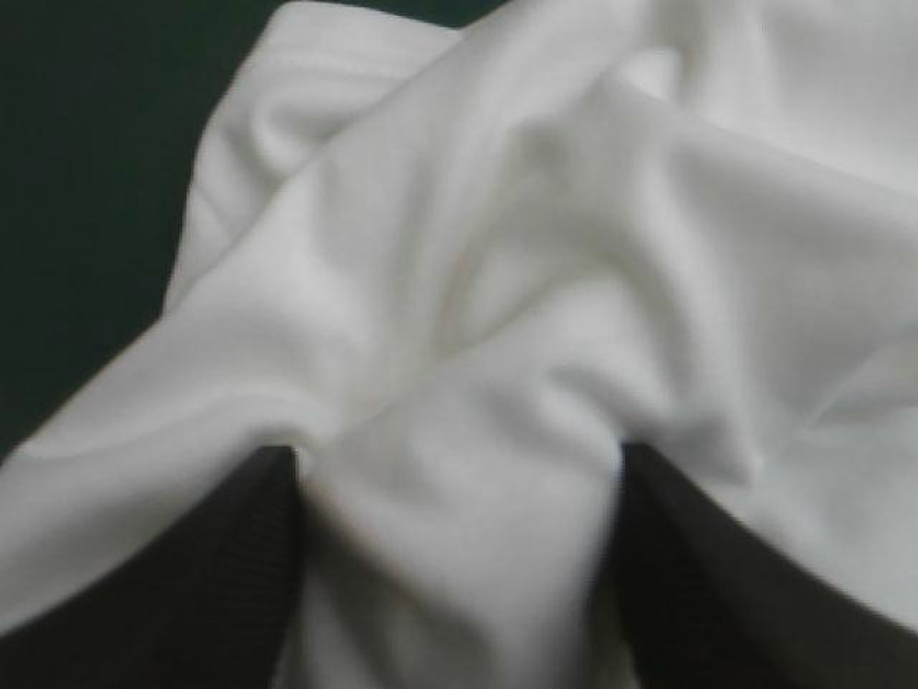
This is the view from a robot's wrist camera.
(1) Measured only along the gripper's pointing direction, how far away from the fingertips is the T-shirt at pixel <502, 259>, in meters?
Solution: Approximately 0.024 meters
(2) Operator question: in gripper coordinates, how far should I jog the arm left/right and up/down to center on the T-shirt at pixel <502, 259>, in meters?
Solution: Right by 0.008 meters, up by 0.035 meters
